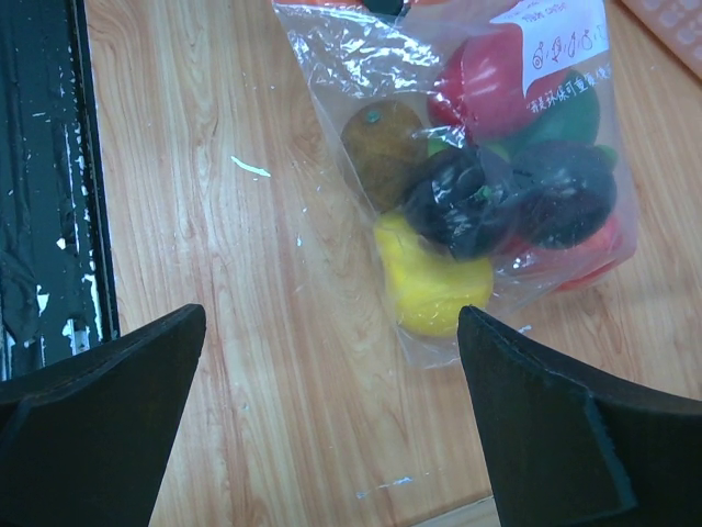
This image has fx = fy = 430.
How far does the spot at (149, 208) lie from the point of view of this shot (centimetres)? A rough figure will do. The depth is 32cm.
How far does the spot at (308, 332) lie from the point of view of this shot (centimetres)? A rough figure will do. The depth is 32cm.
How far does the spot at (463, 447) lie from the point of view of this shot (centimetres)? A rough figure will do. The depth is 32cm.
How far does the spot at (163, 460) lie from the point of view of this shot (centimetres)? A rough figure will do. The depth is 12cm.
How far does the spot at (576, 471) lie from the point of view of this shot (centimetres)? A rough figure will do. The depth is 7cm.
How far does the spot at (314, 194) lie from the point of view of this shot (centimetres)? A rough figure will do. The depth is 34cm.
